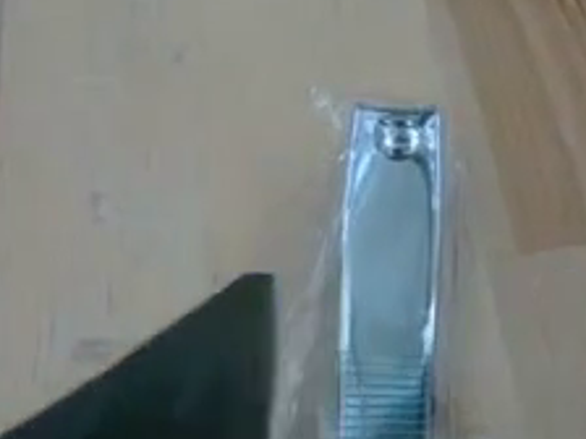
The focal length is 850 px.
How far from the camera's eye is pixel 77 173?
0.526 feet

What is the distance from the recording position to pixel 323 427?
0.429 feet

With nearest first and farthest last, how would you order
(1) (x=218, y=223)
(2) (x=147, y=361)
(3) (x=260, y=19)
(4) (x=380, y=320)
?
(2) (x=147, y=361)
(4) (x=380, y=320)
(1) (x=218, y=223)
(3) (x=260, y=19)

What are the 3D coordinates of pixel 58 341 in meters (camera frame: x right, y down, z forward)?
(-0.038, 0.020, 0.143)

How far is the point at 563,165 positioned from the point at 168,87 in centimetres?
7.7

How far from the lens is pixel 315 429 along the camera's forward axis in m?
0.13

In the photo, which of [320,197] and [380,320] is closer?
[380,320]

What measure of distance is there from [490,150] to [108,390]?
98 millimetres

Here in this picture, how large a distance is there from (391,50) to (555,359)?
2.74 inches

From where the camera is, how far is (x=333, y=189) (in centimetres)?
15.2

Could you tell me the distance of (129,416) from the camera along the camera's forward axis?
0.226 feet

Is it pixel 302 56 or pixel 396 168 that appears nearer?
pixel 396 168

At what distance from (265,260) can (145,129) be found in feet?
0.12

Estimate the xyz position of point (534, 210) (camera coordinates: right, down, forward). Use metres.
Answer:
(0.042, -0.002, 0.145)

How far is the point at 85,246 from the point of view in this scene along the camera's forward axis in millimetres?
152

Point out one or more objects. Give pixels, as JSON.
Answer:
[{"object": "clear-wrapped metal nail clipper", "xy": [388, 314]}]

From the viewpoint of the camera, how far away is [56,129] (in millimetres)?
166

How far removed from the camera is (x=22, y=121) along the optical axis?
0.552 feet
